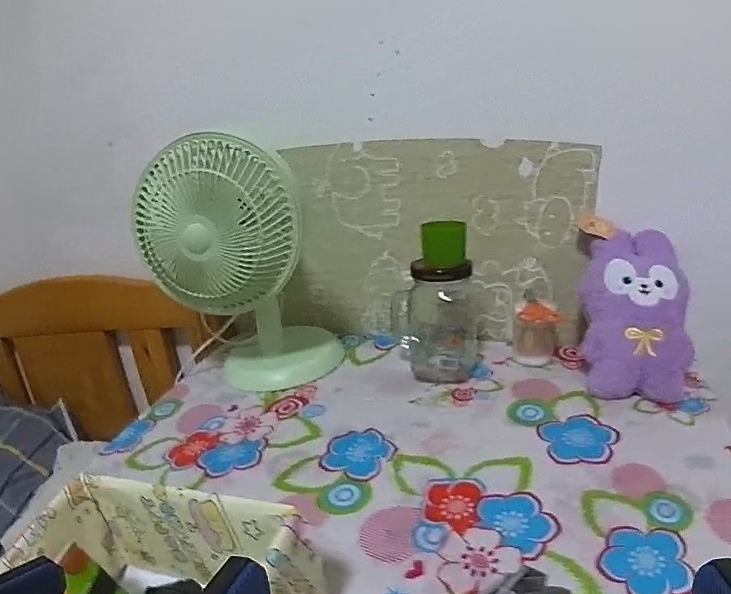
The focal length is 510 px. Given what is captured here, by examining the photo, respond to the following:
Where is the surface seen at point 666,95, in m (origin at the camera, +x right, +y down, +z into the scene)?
(0.356, -0.281, 0.537)

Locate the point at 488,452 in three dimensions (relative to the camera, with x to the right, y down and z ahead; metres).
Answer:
(0.115, 0.147, 0.458)

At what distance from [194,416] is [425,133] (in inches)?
18.11

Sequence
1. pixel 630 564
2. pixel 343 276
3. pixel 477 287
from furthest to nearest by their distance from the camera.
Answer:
1. pixel 343 276
2. pixel 477 287
3. pixel 630 564

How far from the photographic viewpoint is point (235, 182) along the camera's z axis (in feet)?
1.69

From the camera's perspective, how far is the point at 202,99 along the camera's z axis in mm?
743

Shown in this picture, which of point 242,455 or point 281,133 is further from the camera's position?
point 281,133

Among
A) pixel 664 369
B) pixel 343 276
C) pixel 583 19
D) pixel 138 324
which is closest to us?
pixel 664 369

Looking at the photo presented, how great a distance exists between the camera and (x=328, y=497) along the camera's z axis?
424mm

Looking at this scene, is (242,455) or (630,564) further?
(242,455)

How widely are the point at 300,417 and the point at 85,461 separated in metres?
0.41

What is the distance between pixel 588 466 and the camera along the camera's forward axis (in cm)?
41.5

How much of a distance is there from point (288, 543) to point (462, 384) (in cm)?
37.5

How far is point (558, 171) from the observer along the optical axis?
2.025ft

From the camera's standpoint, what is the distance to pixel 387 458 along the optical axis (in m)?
0.47

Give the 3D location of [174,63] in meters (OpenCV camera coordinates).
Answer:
(-0.324, -0.392, 0.737)

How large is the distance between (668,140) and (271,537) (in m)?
0.62

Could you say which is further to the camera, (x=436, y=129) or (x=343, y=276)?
(x=343, y=276)

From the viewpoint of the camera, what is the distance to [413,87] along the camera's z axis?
2.118 feet

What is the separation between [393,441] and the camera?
0.49 m

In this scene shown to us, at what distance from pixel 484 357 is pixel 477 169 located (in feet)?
0.82

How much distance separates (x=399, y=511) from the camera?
395 millimetres

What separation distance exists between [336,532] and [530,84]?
56.1 centimetres
